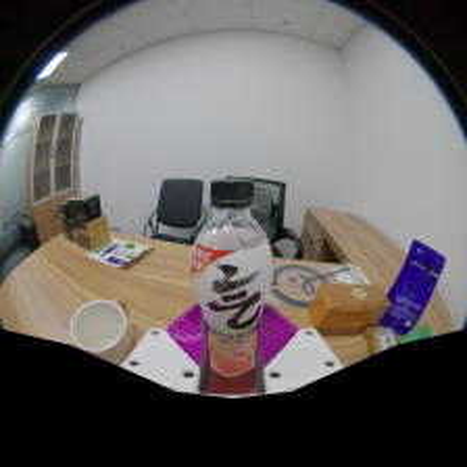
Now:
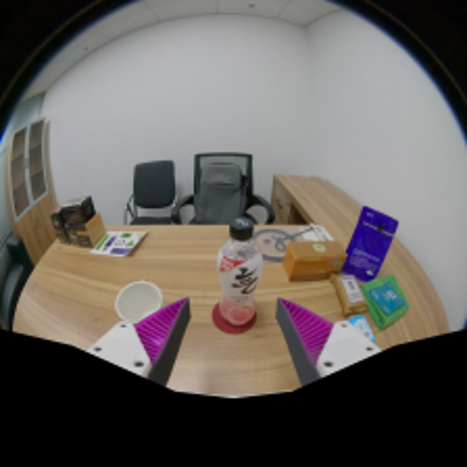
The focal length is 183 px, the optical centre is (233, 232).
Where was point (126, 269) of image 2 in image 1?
[114, 283]
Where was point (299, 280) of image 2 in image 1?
[327, 334]
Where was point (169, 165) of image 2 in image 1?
[198, 185]
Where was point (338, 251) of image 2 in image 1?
[380, 298]
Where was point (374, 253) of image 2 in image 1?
[417, 300]
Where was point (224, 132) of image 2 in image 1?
[258, 157]
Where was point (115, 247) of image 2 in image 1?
[114, 255]
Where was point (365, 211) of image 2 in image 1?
[415, 246]
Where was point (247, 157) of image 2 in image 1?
[280, 185]
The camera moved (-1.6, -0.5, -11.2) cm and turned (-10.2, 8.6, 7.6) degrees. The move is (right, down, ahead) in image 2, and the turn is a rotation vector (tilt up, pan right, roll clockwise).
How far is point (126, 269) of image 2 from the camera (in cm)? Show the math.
In image 1: (114, 283)
Lens distortion: too large to triangulate
Depth ≈ 43.3 cm
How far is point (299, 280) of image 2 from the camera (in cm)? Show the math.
In image 1: (327, 334)
Lens distortion: too large to triangulate
Depth ≈ 42.0 cm
